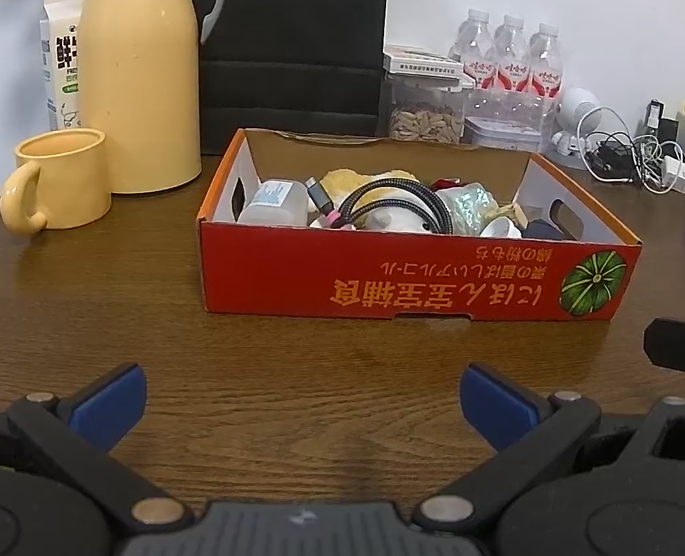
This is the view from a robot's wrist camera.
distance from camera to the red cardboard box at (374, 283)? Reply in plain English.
Relative to the camera, the red cardboard box at (374, 283) sits at a depth of 32.8 cm.
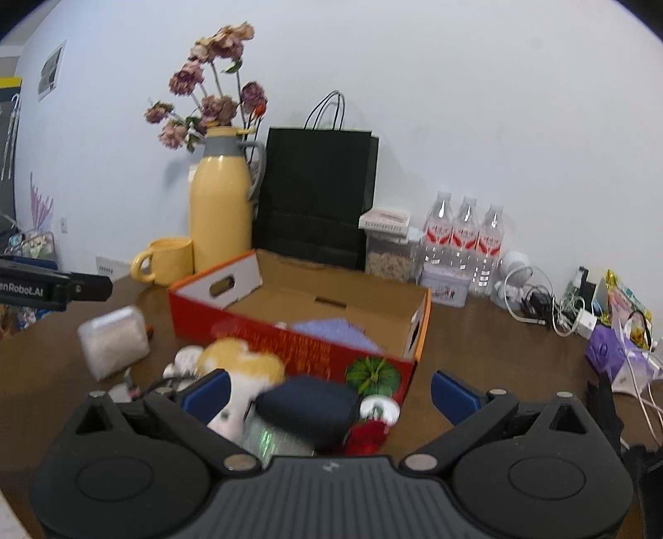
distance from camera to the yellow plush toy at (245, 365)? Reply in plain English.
Relative to the camera, the yellow plush toy at (245, 365) sits at a depth of 27.7 cm.
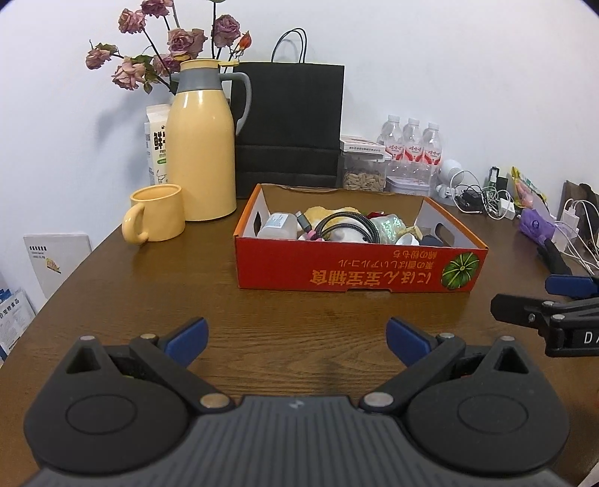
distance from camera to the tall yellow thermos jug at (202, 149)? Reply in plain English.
Relative to the camera, the tall yellow thermos jug at (202, 149) sits at a depth of 45.8 cm.
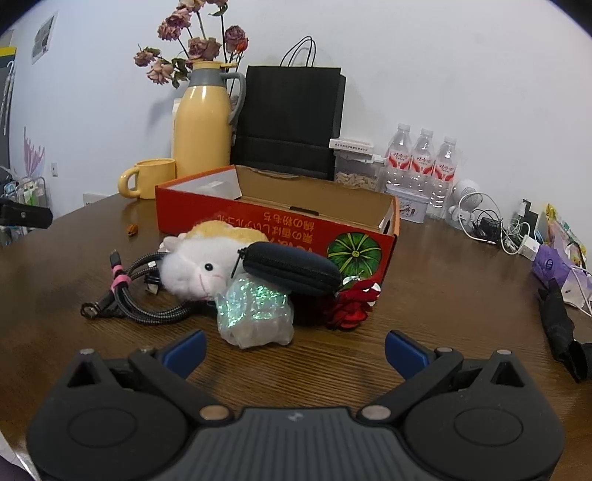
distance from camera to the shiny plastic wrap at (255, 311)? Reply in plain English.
Relative to the camera, the shiny plastic wrap at (255, 311) sits at a depth of 19.2 cm.
